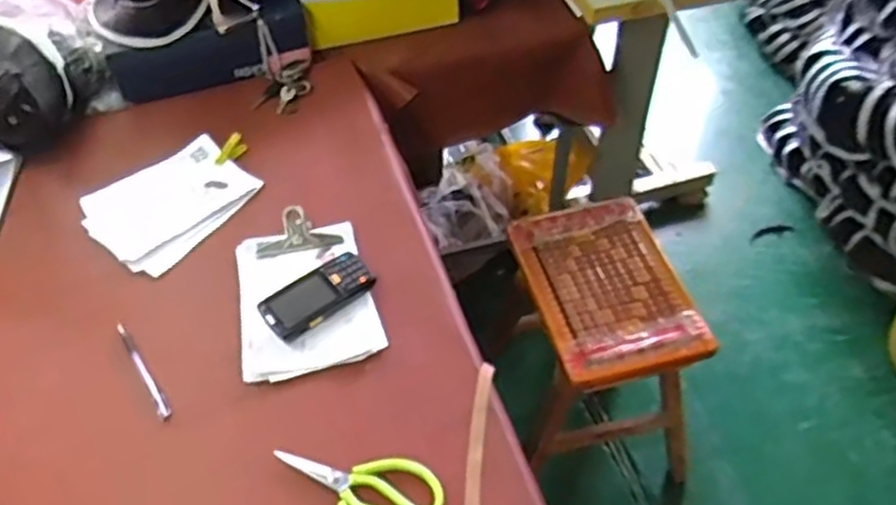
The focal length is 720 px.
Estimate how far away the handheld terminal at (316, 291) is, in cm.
92.1
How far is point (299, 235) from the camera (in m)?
0.965
